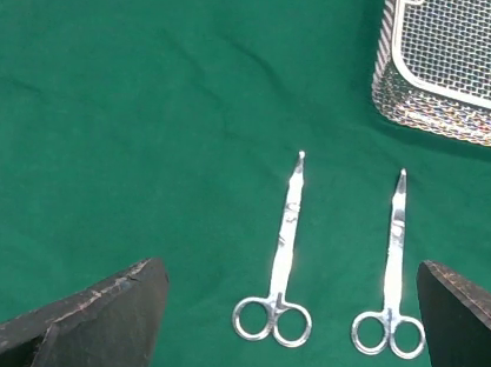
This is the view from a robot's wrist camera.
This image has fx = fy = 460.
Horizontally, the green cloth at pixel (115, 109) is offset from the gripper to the left.
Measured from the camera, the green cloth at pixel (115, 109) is 330 mm away.
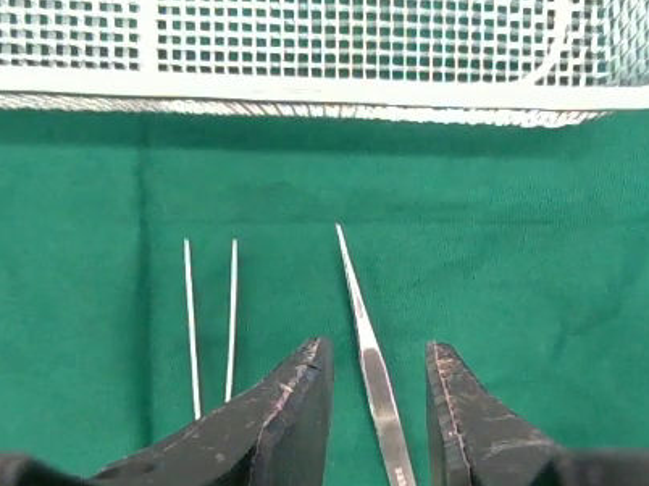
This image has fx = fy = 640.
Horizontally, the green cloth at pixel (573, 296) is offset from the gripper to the right.
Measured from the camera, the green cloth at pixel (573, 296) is 259 mm away.
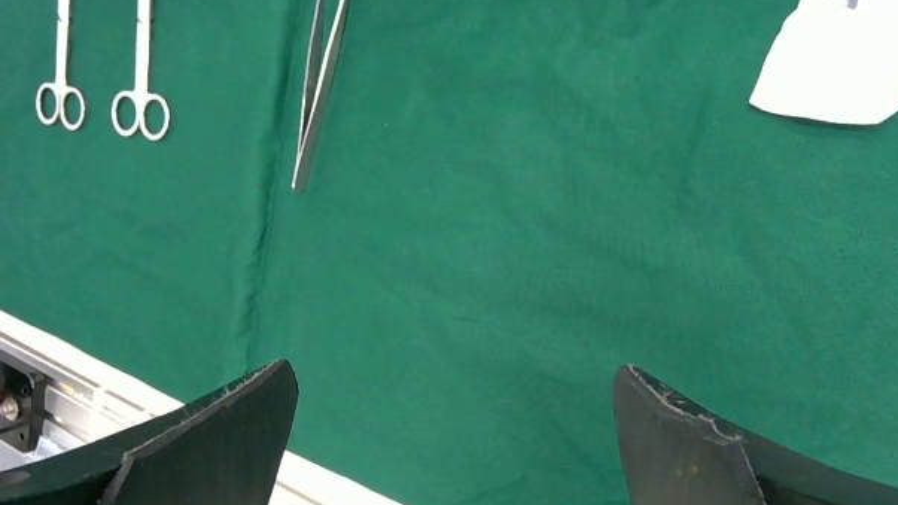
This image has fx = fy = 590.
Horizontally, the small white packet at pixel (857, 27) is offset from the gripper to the right.
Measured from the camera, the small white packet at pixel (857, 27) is 216 mm away.
